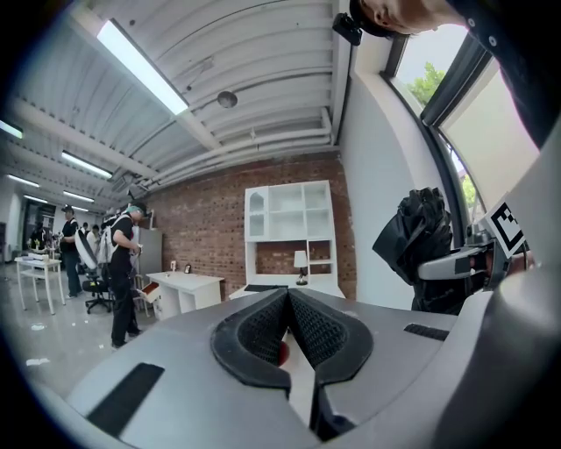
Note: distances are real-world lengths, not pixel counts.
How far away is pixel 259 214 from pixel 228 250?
0.835 metres

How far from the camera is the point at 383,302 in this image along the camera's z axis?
870 mm

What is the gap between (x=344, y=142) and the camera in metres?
1.553

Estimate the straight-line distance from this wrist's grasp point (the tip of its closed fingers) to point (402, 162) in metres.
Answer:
0.964

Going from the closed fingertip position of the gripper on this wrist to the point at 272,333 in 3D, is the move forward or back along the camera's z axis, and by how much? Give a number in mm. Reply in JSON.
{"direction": "back", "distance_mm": 35}

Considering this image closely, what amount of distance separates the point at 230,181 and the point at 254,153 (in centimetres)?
64.7

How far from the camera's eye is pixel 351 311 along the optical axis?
6.4 centimetres

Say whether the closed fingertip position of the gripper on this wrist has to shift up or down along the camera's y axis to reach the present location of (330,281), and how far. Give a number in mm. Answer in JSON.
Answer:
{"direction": "down", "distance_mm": 600}

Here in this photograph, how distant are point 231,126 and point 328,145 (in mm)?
1450

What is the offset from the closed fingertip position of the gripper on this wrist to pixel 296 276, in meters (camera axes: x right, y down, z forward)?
(0.136, 0.618, 1.483)

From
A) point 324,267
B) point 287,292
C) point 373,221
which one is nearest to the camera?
point 287,292

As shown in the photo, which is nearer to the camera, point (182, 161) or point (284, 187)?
point (284, 187)

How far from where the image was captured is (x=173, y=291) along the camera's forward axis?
1589mm

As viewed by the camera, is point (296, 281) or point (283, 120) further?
point (283, 120)

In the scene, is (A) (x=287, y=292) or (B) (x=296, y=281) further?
(B) (x=296, y=281)

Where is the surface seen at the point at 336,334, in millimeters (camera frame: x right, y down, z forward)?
(26, 57, 53)

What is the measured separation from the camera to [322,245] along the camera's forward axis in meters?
1.653

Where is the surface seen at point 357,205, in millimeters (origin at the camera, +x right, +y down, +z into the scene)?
(849, -207, 1452)

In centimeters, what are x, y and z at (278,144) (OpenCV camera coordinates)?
(-9.5, -108.3, 166.4)

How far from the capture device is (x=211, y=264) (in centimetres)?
189.3

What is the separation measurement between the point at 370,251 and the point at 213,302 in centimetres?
199.7

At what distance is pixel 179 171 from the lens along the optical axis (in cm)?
199.8

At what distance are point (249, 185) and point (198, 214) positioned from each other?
1.055 meters

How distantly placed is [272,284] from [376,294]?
105.9 centimetres

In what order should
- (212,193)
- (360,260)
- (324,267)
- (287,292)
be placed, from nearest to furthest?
(287,292), (360,260), (324,267), (212,193)

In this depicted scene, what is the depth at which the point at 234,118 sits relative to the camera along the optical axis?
1.527 metres

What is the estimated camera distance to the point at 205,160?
188.5cm
